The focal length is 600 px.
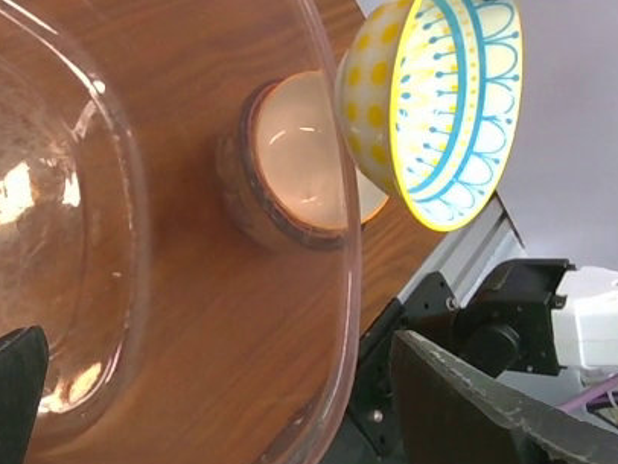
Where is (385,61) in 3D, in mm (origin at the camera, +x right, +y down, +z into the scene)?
(29, -65, 231)

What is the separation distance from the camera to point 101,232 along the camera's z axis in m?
0.367

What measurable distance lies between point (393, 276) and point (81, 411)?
330mm

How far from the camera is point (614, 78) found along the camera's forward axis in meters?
0.645

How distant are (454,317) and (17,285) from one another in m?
0.333

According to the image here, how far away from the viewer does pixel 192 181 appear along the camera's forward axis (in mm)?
431

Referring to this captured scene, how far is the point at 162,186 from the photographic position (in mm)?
411

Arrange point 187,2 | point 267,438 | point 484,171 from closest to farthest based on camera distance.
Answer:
point 267,438, point 484,171, point 187,2

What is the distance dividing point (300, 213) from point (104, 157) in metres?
0.136

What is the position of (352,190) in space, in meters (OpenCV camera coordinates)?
(0.021, -0.020, 0.297)

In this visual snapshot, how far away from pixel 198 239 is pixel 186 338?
7.3 centimetres

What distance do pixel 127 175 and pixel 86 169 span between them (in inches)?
1.17

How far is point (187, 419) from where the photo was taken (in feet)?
1.226

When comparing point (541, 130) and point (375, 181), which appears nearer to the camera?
point (375, 181)

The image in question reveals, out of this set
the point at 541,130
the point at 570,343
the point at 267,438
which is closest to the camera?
the point at 267,438

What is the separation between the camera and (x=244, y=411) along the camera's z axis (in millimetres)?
407

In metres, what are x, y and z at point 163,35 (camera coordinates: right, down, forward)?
(-0.097, -0.131, 0.392)

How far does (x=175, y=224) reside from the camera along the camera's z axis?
41.1 cm

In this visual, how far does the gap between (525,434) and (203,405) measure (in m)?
0.327

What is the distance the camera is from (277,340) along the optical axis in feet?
1.472

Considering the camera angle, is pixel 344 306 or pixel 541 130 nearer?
pixel 344 306

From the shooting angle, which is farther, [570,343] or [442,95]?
[570,343]

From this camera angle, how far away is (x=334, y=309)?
272 mm
